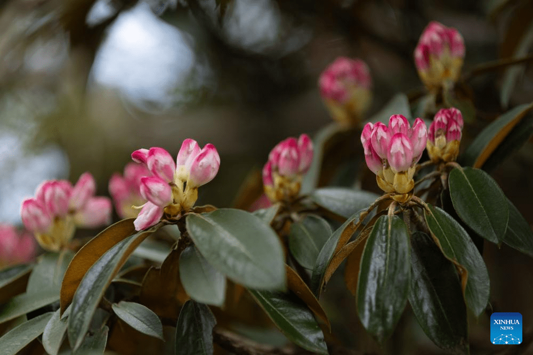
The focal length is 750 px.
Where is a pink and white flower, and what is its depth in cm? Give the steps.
Position in the image: (173, 179)
Endpoints: (134, 222), (210, 144)
Apparent size = √((210 - 134)² + (222 - 144)²) = 109 px
Real size ≈ 8.3 cm
Depth = focal length · real size / apparent size = 750 · 8.3 / 109 = 57.1 cm
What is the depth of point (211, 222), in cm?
54.1
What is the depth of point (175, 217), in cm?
57.3
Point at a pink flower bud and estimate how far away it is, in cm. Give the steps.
Position in the image: (439, 54)
Endpoints: (435, 85), (443, 25)
Apparent size = √((443 - 435)² + (85 - 25)²) = 61 px
Real size ≈ 6.3 cm
Depth = focal length · real size / apparent size = 750 · 6.3 / 61 = 77.5 cm
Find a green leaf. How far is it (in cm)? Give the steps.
Position in the image: (384, 277)
Endpoints: (377, 340), (391, 217)
Apparent size = √((391 - 377)² + (340 - 217)²) = 124 px
Real size ≈ 8.6 cm
Depth = focal length · real size / apparent size = 750 · 8.6 / 124 = 52.0 cm
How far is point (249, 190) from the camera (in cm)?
87.7
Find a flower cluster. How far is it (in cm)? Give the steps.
Position in the image: (64, 211)
Endpoints: (25, 225), (106, 197)
Apparent size = √((106 - 25)² + (225 - 197)²) = 86 px
Real size ≈ 8.2 cm
Depth = focal length · real size / apparent size = 750 · 8.2 / 86 = 71.5 cm
